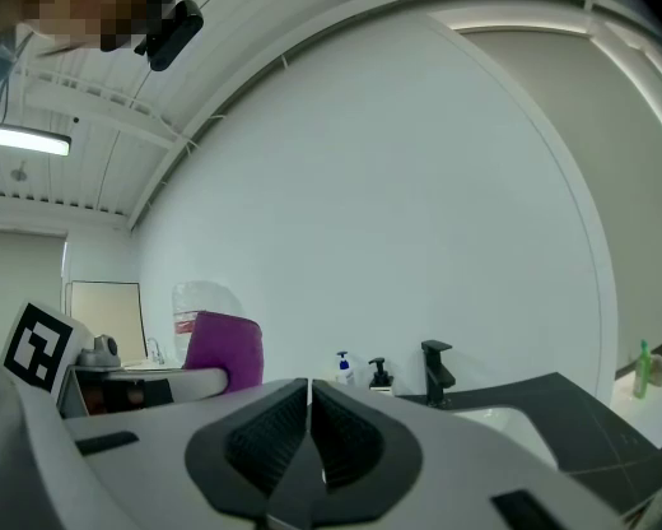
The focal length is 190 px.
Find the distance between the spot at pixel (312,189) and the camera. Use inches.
31.4

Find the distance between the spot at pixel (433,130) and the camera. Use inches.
23.9

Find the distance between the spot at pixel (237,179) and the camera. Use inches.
41.1

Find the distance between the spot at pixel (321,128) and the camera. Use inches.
32.3

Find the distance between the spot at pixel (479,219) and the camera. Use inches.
20.7

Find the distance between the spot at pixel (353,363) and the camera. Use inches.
24.9

